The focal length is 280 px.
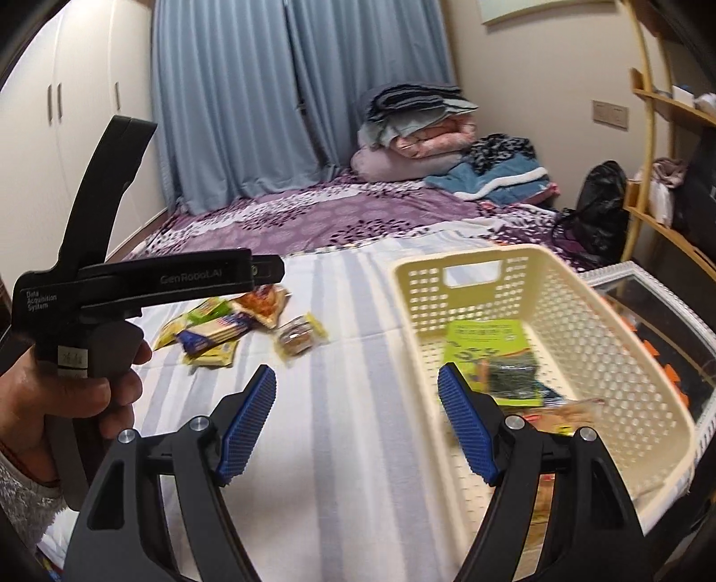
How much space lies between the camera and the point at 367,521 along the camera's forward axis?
16.1 cm

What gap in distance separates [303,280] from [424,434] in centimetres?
36.4

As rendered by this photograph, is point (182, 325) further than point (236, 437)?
Yes

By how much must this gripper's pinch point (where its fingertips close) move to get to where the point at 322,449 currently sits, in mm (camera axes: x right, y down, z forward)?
(-32, 104, 93)

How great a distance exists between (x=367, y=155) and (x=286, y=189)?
0.493 meters

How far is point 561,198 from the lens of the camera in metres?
0.916

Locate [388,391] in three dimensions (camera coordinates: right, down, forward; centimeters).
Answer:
(3.2, 9.7, 26.7)

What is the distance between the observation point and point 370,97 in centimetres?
112.2

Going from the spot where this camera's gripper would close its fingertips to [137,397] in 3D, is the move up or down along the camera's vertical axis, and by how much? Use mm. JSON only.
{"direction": "down", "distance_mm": 24}

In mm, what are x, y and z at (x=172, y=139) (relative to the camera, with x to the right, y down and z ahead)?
(-1081, -914, 1149)

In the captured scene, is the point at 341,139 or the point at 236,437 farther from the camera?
the point at 341,139

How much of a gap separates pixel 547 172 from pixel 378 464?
4.378ft

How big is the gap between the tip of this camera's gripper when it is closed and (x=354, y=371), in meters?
0.174

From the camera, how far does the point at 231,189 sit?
1410mm

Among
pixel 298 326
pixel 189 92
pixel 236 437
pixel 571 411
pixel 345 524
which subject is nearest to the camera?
pixel 236 437

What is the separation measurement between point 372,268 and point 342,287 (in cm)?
8.3

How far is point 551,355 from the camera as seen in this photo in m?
0.257

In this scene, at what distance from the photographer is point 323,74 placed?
116.9 centimetres

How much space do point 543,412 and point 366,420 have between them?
0.159 metres

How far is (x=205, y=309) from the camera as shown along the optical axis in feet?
1.332

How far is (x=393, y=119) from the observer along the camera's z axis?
1.113m

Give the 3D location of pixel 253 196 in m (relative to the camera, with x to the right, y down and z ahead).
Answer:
(-0.603, -0.573, 1.446)

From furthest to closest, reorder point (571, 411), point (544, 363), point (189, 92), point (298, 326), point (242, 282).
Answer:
point (189, 92) > point (298, 326) > point (544, 363) > point (571, 411) > point (242, 282)

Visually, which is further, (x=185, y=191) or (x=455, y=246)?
(x=185, y=191)

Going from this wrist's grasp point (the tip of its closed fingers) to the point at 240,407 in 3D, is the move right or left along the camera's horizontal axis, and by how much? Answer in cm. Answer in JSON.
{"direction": "left", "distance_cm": 4.1}

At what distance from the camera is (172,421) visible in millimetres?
253

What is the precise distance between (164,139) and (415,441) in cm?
179.6
